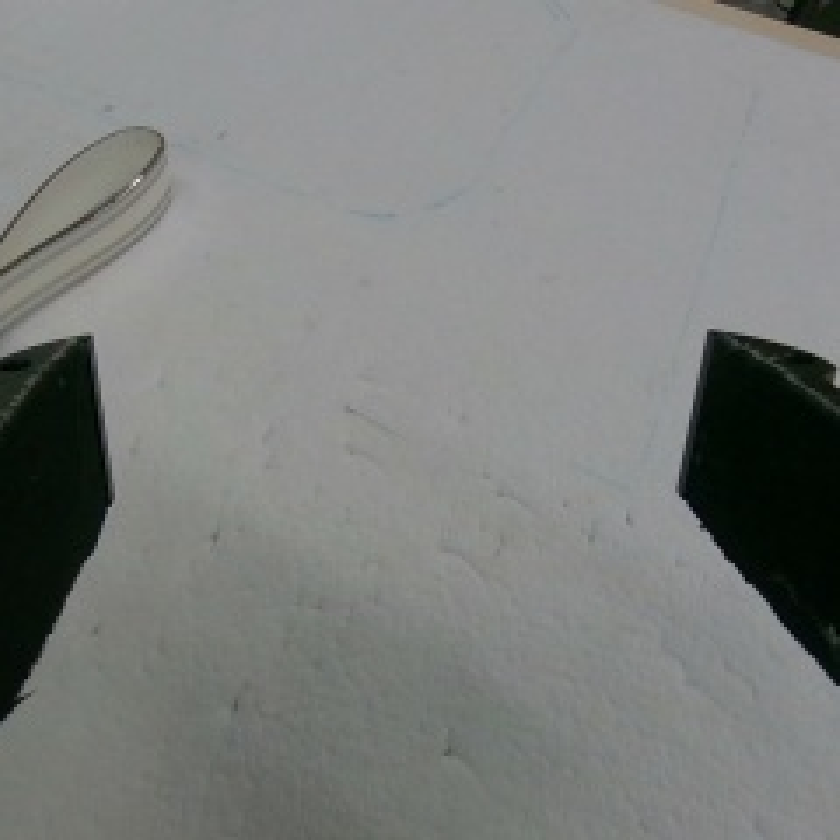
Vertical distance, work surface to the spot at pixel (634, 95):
0.0 cm
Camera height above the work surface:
13.6 cm
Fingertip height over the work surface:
4.3 cm
